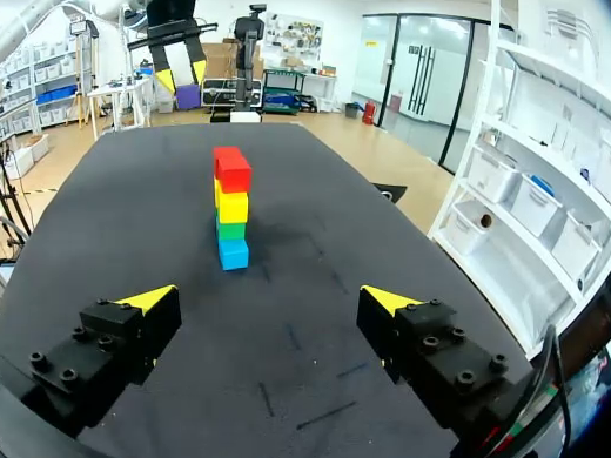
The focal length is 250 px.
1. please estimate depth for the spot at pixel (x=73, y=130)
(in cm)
Approx. 233.7 cm.
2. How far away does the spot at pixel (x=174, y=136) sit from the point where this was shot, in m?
Approx. 0.579 m.
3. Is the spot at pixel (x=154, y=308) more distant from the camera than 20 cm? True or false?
False.
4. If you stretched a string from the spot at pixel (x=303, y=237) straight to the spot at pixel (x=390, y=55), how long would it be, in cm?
Approx. 490.0 cm.
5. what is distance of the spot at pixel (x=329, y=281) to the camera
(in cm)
Approx. 30.4 cm.
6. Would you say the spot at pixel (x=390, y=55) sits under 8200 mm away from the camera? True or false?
True.
